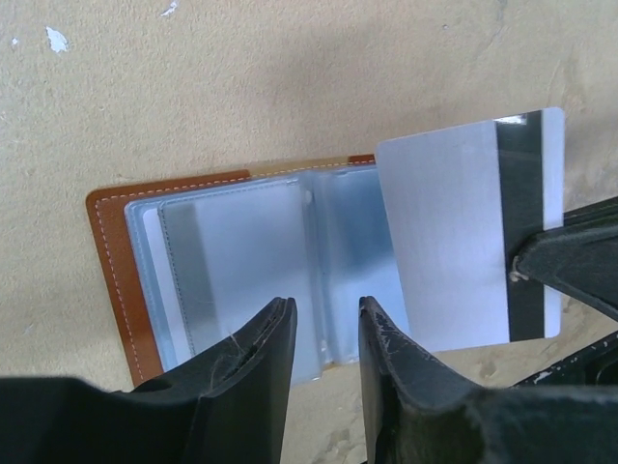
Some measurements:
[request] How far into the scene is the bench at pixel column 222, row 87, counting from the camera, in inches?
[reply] 6.3 in
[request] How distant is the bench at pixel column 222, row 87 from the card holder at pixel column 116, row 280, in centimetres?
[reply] 8.2 cm
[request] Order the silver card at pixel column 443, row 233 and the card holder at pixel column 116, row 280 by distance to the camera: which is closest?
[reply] the silver card
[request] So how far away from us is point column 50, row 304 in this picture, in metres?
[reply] 0.158 m
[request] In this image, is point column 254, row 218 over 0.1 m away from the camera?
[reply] yep
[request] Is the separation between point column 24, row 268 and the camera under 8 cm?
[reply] nope
